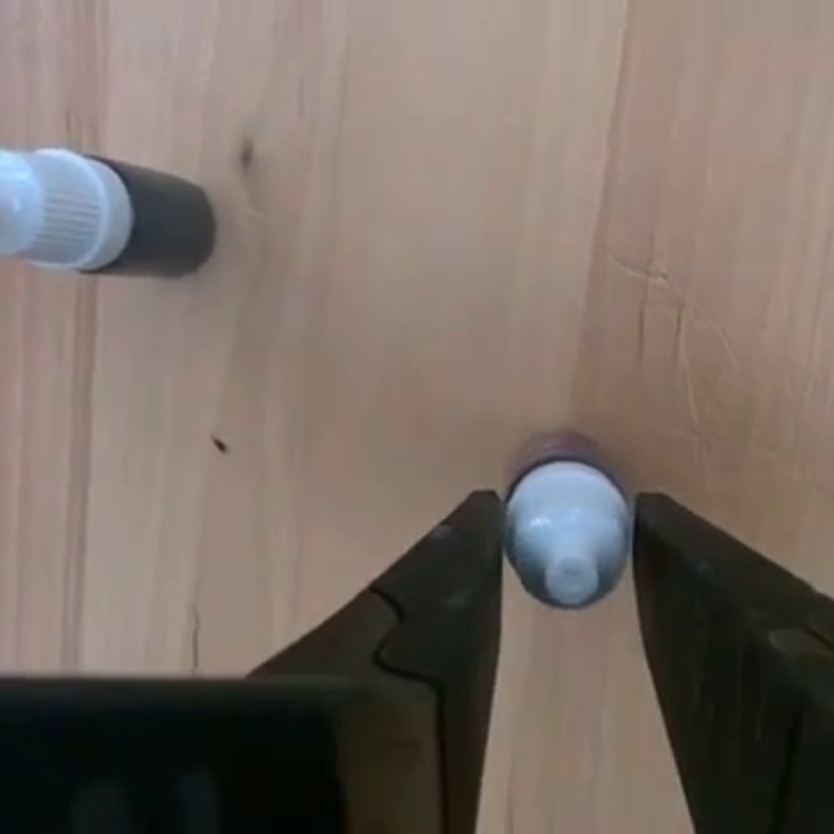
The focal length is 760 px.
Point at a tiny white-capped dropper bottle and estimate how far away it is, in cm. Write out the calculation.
Position in the image: (68, 209)
Edge pixels: (63, 267), (76, 152)
Apparent size = √((76 - 63)² + (267 - 152)²) = 116 px
Physical size ≈ 1.7 cm
Depth = focal length × physical size / apparent size = 760 × 1.7 / 116 = 11.1 cm
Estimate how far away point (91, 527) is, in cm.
15.4
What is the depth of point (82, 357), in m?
0.15
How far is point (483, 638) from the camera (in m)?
0.08
